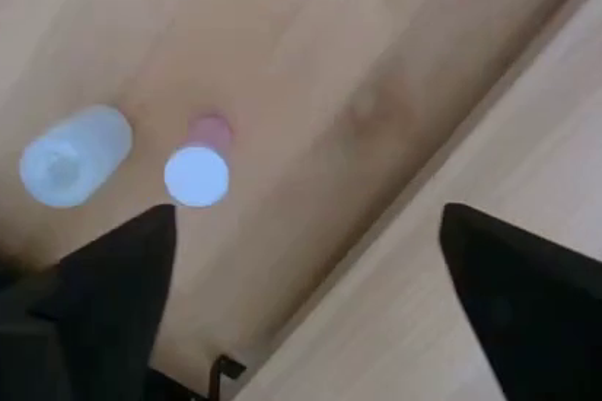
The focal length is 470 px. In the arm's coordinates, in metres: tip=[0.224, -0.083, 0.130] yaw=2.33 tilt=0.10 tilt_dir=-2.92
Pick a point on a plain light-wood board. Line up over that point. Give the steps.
Plain light-wood board: at (586, 161)
Spot straight below the gripper: (268, 110)
Gap right in the picture ≈ 0.142 m
Gap up in the picture ≈ -0.016 m
Picture right, in the arm's axes = (cos(yaw), sin(yaw)) = (cos(2.33), sin(2.33)) = (-0.688, 0.725)
Picture up, in the arm's axes = (-sin(yaw), cos(yaw)) = (-0.725, -0.688)
Move = gap right × picture right + gap up × picture up = 0.142 × (-0.688, 0.725) + (-0.016) × (-0.725, -0.688) = (-0.086, 0.114) m
Goal = tip + move = (0.224, -0.083) + (-0.086, 0.114) = (0.138, 0.031) m
Distance to move = √((-0.086)² + 0.114²) = 0.143 m
Lined up to begin with (within 0.02 m)? 0.143 ≥ 0.02, so no
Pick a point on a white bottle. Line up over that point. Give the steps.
White bottle: at (72, 158)
Spot straight below the gripper: (268, 110)
Gap right in the picture ≈ -0.085 m
Gap up in the picture ≈ -0.008 m
Picture right, in the arm's axes = (cos(yaw), sin(yaw)) = (cos(2.33), sin(2.33)) = (-0.688, 0.725)
Picture up, in the arm's axes = (-sin(yaw), cos(yaw)) = (-0.725, -0.688)
Move = gap right × picture right + gap up × picture up = -0.085 × (-0.688, 0.725) + (-0.008) × (-0.725, -0.688) = (0.064, -0.056) m
Goal = tip + move = (0.224, -0.083) + (0.064, -0.056) = (0.288, -0.139) m
Distance to move = √(0.064² + (-0.056)²) = 0.085 m
Lined up to begin with (within 0.02 m)? 0.085 ≥ 0.02, so no
